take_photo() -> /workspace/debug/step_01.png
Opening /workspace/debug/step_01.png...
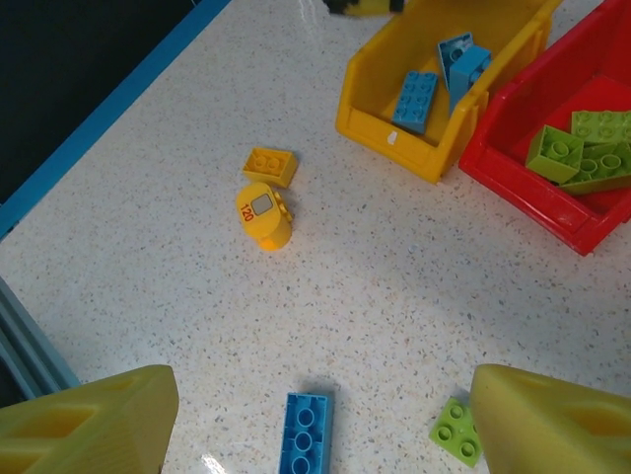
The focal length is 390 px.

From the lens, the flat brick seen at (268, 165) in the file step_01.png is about 39.6 cm away.
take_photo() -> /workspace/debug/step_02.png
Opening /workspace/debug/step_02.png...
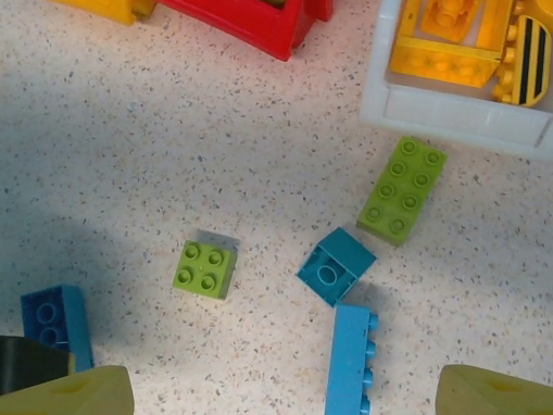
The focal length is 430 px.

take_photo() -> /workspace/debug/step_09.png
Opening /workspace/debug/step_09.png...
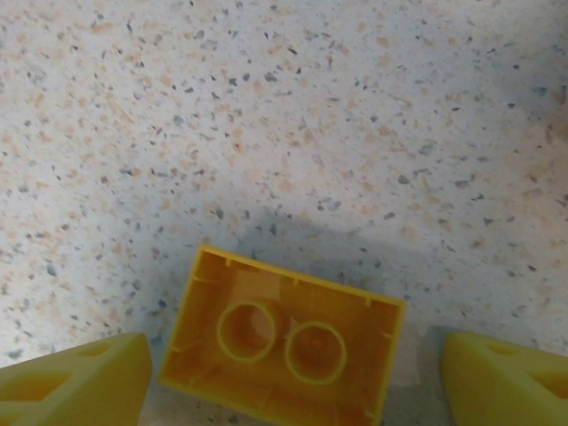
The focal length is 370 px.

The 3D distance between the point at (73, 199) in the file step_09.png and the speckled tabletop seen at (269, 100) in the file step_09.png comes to 7.0 cm.
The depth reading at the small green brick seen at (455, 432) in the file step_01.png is 25.4 cm.
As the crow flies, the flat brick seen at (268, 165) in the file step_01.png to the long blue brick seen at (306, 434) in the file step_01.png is 25.0 cm.
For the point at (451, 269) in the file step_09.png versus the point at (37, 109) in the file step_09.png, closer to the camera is the point at (451, 269) in the file step_09.png.
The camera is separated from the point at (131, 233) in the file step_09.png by 11.2 cm.
